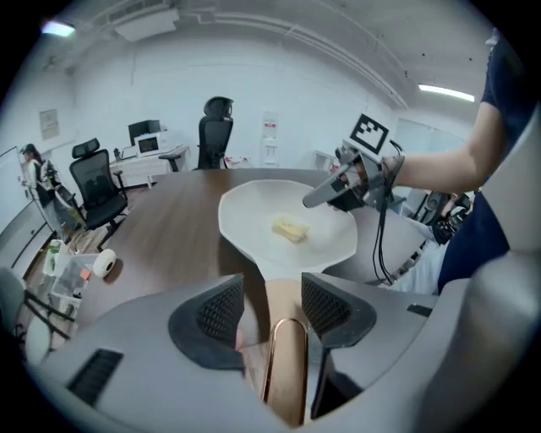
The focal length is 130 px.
- camera range gap the surface at (309, 139) over the surface at (368, 230) (feet): 7.5
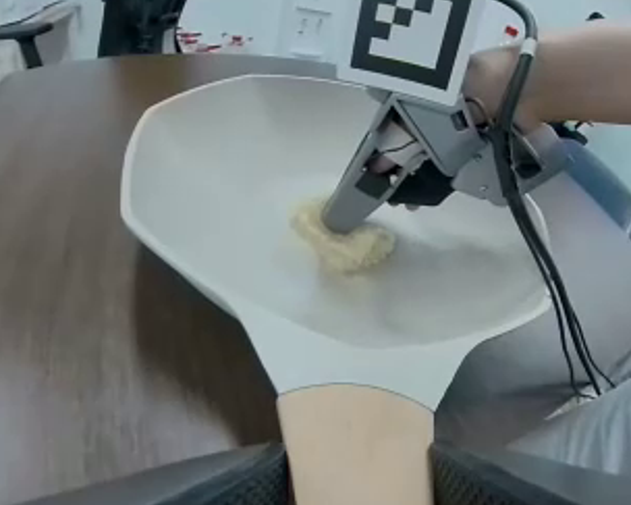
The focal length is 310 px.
- camera range gap the surface at (619, 140) over the surface at (505, 416) (feet): 9.8
